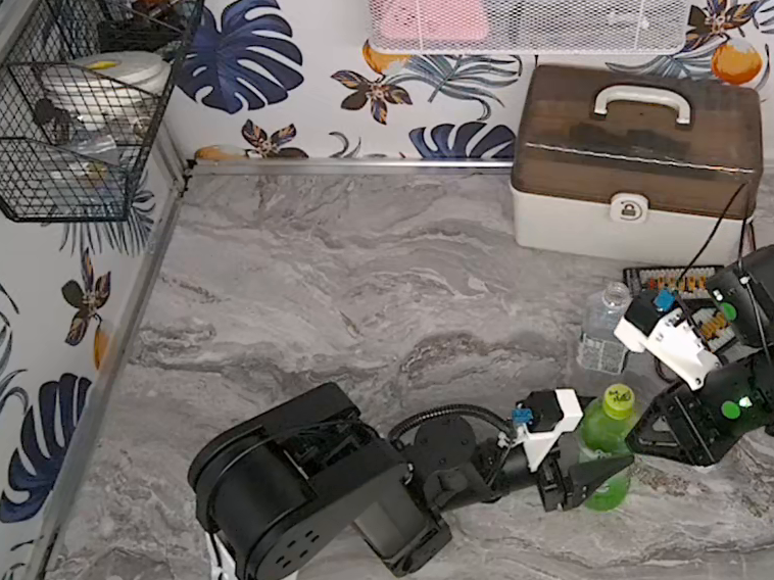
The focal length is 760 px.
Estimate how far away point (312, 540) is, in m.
0.512
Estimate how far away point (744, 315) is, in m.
0.584
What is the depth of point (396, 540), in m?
0.676
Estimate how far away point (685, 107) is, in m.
1.013
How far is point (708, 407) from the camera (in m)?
0.625
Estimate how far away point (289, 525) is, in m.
0.486
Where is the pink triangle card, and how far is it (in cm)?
(441, 1), 92.0 cm
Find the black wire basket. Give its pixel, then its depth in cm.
(56, 109), 84.1 cm
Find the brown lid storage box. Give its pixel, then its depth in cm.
(606, 163), 96.8 cm
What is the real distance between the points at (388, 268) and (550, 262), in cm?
23.8
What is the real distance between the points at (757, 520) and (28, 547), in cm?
85.7
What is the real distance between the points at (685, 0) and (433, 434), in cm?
67.1
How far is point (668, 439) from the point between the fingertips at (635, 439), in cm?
3.0
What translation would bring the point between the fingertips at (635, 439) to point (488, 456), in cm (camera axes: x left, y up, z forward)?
13.8, -3.0, 5.0
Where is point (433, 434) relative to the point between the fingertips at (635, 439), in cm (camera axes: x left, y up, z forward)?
18.9, 0.6, -0.7
